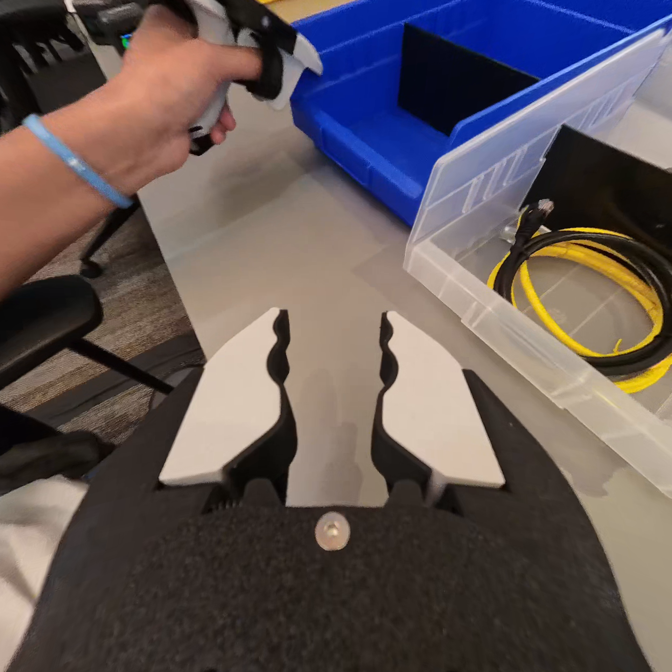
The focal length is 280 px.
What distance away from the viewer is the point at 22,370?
0.222 metres

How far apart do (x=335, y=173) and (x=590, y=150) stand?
0.737 ft

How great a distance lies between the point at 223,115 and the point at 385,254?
0.198 metres

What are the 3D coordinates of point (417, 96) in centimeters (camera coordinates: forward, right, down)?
(34.0, 9.8, -29.0)

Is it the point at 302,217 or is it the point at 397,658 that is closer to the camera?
the point at 397,658

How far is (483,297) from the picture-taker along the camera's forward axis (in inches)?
7.16

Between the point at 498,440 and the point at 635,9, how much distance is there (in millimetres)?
451

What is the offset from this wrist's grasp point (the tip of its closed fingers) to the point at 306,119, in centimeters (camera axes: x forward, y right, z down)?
(15.0, -3.1, -21.4)

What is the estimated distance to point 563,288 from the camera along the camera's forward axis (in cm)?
23.9

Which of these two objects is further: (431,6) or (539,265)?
(431,6)

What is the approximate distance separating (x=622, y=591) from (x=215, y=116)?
436mm

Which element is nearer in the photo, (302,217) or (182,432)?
(182,432)

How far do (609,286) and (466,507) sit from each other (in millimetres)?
283

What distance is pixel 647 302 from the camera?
0.220 metres

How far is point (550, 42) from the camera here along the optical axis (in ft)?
1.044

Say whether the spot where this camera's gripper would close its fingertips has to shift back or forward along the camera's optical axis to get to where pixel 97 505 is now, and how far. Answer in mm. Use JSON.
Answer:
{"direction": "back", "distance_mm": 87}

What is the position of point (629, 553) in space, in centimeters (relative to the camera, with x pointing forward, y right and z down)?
(15.9, 16.6, 12.3)

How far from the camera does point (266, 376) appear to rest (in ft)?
0.286

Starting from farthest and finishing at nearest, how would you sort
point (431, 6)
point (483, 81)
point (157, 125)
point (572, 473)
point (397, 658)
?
1. point (431, 6)
2. point (483, 81)
3. point (157, 125)
4. point (572, 473)
5. point (397, 658)

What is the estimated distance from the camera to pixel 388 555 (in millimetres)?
46

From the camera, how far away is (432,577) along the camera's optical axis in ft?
0.144

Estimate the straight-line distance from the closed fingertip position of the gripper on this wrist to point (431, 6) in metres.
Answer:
0.404

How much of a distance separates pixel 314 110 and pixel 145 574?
356 mm

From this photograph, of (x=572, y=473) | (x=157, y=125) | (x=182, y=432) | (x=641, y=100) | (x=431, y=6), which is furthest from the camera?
(x=641, y=100)

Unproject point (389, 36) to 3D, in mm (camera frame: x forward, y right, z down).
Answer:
(308, 58, -327)

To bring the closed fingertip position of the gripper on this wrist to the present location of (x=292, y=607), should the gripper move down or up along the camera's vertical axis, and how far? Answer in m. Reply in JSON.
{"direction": "down", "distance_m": 0.050}

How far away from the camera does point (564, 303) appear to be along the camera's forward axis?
0.232 m
